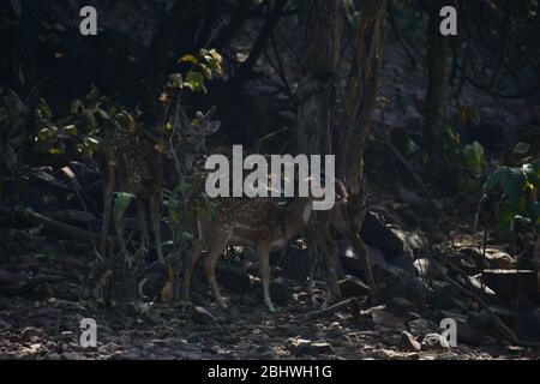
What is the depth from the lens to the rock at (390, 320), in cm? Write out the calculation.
Opposite edges: (371, 315), (405, 326)
Real size parallel to the image plane ~ 29.0 cm
Size in the image = sqrt((405 - 371)**2 + (326 - 315)**2) = 36 px
Focal length ~ 1260 px
Distance = focal length * real size / size in the image = 1260 * 29.0 / 36 = 1015.0 cm
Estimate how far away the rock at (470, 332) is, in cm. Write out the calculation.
Opposite edges: (468, 323), (468, 345)
Real size parallel to the image plane ~ 17.3 cm
Size in the image = 345 - 323 = 22 px
Distance = focal length * real size / size in the image = 1260 * 17.3 / 22 = 990.8 cm
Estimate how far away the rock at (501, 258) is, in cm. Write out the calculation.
Opposite edges: (486, 257), (513, 259)
Real size parallel to the image plane ~ 27.4 cm
Size in the image = sqrt((513 - 486)**2 + (259 - 257)**2) = 27 px
Distance = focal length * real size / size in the image = 1260 * 27.4 / 27 = 1278.7 cm
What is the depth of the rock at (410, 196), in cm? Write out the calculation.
Opposite edges: (397, 192), (427, 205)
Real size parallel to the image plane ~ 37.1 cm
Size in the image = sqrt((427 - 397)**2 + (205 - 192)**2) = 33 px
Distance = focal length * real size / size in the image = 1260 * 37.1 / 33 = 1416.5 cm
